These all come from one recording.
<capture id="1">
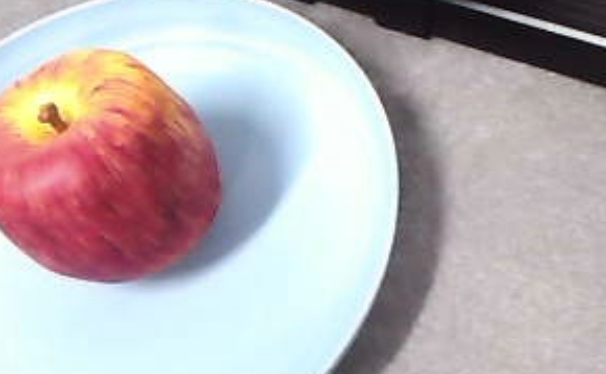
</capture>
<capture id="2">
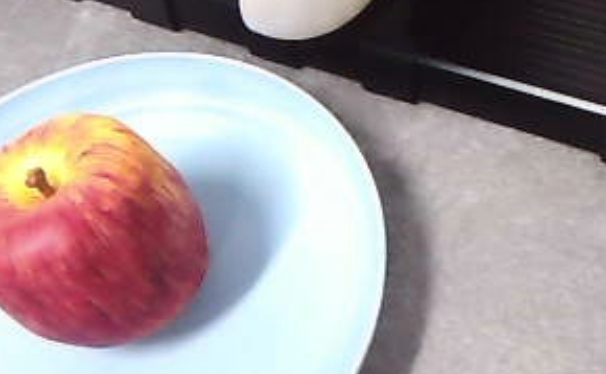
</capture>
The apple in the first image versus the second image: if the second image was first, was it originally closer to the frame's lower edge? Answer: Yes
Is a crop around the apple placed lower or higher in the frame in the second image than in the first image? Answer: Lower
